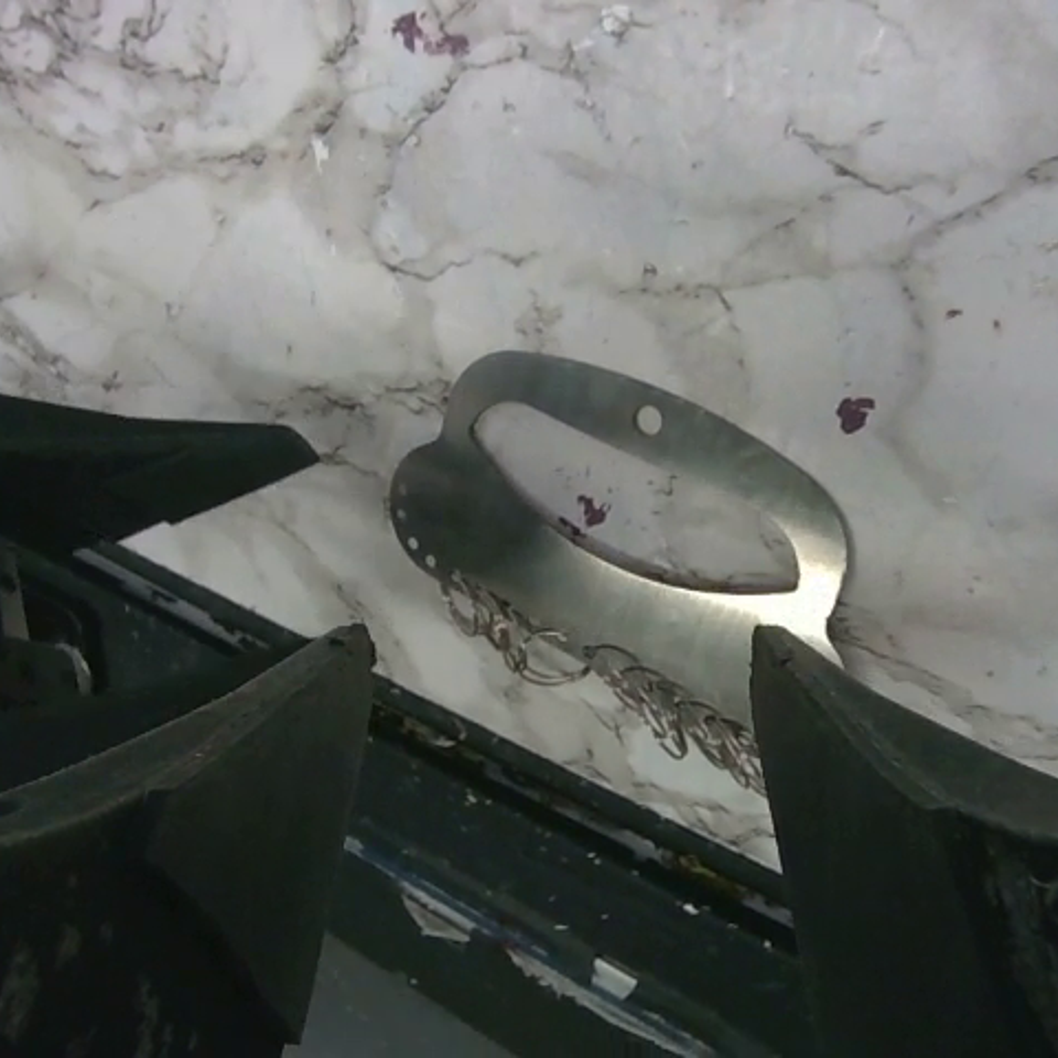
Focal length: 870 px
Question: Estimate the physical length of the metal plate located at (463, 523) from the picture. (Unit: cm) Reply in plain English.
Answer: It measures roughly 12 cm.

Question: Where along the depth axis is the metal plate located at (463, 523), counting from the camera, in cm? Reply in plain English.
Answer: Depth: 27 cm.

